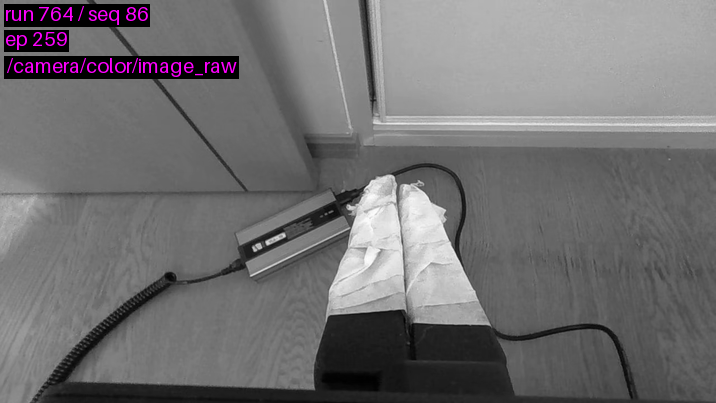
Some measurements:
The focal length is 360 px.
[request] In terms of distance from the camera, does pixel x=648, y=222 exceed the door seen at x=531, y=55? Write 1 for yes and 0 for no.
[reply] 1
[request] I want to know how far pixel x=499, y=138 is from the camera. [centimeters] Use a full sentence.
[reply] The camera is separated from pixel x=499, y=138 by 82.9 cm.
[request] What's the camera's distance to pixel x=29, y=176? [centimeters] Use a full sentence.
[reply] Relative to the camera, pixel x=29, y=176 sits at a depth of 80.4 cm.
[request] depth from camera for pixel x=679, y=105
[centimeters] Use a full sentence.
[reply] The estimated depth of pixel x=679, y=105 from the camera is 72.9 cm.
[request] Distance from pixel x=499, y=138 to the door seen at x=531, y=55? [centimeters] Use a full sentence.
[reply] Taking depth into account, the door seen at x=531, y=55 and pixel x=499, y=138 are 22.6 cm apart.
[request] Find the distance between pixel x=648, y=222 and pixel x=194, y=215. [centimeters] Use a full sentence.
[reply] Pixel x=648, y=222 and pixel x=194, y=215 sit about 99.2 cm from each other.
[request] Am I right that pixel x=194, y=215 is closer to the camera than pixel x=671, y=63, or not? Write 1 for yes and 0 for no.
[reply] 0
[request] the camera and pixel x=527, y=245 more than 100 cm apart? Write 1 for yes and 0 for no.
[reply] 0
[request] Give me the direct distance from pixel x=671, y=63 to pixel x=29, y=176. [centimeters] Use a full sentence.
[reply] A straight line from pixel x=671, y=63 to pixel x=29, y=176 would be 130.5 cm long.
